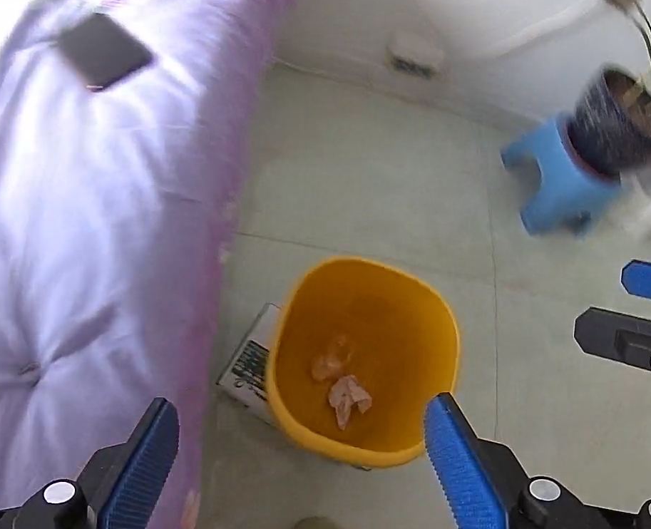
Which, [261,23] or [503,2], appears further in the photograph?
[503,2]

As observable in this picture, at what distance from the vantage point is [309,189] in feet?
3.17

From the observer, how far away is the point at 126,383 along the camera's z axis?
0.30 metres

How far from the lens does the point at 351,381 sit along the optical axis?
638 mm

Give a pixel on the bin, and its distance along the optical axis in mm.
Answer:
[361, 363], 670 mm

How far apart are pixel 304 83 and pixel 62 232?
912 mm

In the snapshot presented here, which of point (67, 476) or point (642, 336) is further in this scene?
point (67, 476)

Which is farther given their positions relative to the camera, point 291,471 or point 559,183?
point 559,183

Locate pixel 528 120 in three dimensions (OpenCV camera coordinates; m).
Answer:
(0.619, -0.442, 1.184)

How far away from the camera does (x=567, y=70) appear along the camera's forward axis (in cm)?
97.9

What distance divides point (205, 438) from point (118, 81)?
59.7 cm

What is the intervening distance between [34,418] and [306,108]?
96.1 centimetres

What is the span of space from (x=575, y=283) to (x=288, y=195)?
793 mm

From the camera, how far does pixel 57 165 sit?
1.131ft

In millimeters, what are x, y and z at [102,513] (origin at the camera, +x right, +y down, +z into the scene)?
(-41, 46, 64)

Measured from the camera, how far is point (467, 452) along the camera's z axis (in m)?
0.09

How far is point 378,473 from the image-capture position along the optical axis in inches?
29.91

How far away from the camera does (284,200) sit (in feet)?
3.09
